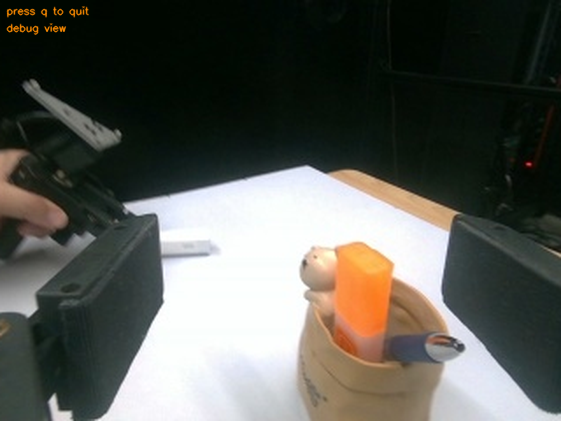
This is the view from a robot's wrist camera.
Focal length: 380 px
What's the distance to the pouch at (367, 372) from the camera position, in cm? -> roughly 17.5 cm
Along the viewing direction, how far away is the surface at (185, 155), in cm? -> roughly 112.5 cm
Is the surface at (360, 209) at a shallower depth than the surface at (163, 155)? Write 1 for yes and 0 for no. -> 1
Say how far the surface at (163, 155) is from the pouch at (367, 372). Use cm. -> roughly 100.5 cm
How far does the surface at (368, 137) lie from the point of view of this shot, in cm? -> roughly 155.8 cm
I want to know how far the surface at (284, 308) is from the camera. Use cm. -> roughly 32.7 cm
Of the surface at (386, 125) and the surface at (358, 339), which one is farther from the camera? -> the surface at (386, 125)
